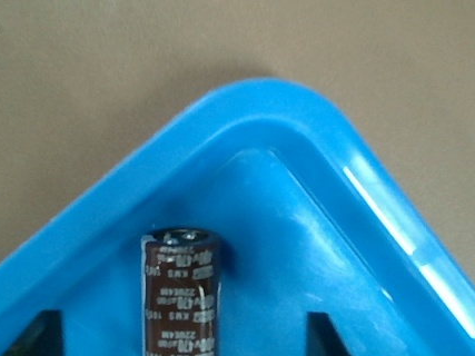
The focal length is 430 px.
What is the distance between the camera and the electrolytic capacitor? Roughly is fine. 15cm.
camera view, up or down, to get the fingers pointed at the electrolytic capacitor Head up to aim at the electrolytic capacitor.
